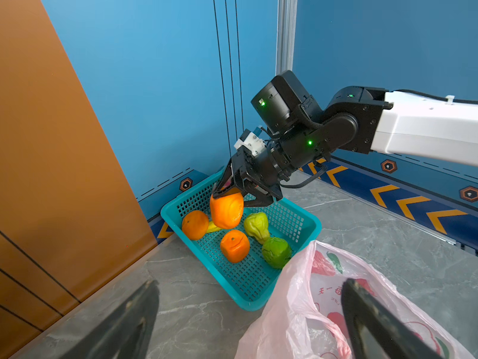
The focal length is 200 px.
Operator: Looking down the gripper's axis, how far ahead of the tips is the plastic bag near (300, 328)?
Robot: 2.6 inches.
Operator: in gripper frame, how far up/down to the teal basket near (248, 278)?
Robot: Down: 13.4 inches.
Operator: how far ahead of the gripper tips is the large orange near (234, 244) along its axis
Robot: 12.7 inches.
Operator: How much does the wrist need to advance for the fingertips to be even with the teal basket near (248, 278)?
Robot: 10.7 inches.
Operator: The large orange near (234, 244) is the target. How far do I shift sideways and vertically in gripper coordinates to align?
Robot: Left: 1.4 inches and down: 11.2 inches.
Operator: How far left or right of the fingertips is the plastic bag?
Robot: Right: 2.2 inches.
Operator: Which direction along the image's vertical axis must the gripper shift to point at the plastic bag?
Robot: Down.
